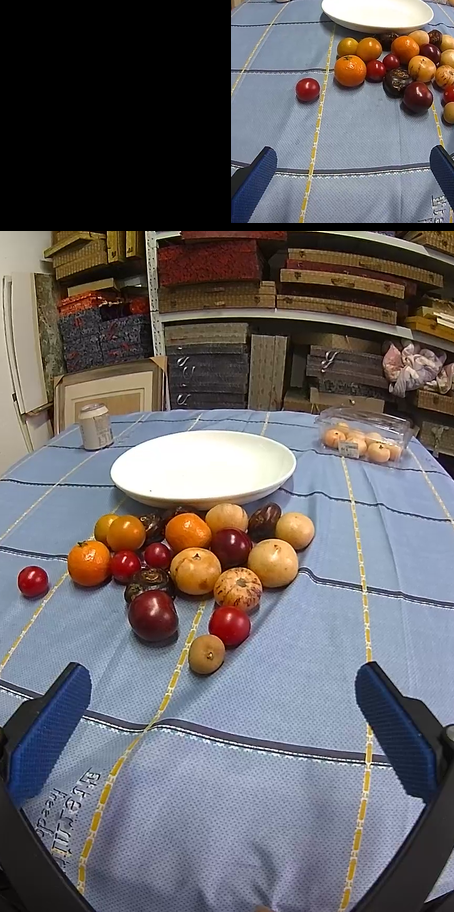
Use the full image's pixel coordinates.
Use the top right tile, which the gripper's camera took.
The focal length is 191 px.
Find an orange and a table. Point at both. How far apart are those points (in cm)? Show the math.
Orange: pixel (350, 70), depth ≈ 25.7 cm
Table: pixel (245, 100), depth ≈ 25.9 cm
Gap in the image plane ≈ 16.7 cm
Depth gap = 25.9 − 25.7 = 0.2 cm
Total distance = √(gap in the image plane² + depth gap²) = √(16.7² + 0.2²) = 16.7 cm
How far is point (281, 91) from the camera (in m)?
0.272
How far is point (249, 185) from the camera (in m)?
0.072
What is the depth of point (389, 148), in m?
0.216
